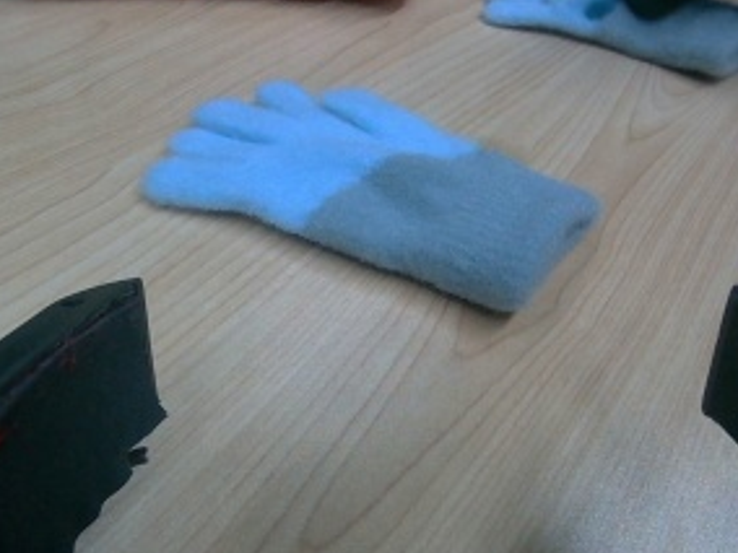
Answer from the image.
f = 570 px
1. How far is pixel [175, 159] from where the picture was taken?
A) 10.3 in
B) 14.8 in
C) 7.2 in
C
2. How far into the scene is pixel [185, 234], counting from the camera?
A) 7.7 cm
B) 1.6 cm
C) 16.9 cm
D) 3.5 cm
C
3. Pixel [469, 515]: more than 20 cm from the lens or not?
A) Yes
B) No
B
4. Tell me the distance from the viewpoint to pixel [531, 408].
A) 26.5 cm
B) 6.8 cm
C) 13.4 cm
C
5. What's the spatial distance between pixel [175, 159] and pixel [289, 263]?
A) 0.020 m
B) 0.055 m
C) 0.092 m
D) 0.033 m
B
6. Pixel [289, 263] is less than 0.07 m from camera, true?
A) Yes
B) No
B
